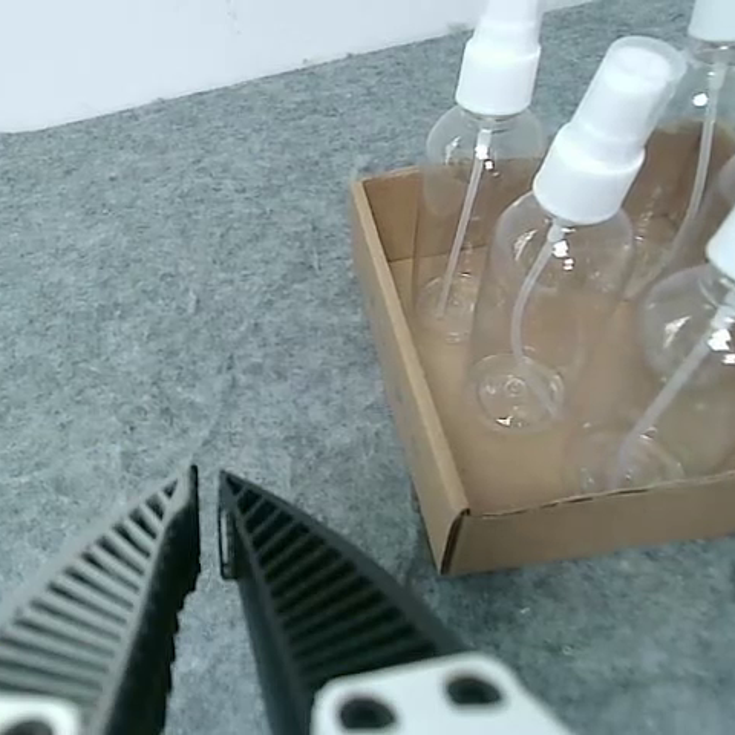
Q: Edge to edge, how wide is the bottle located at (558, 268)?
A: Approximately 3.9 cm.
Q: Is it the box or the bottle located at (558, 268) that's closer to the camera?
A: The bottle.
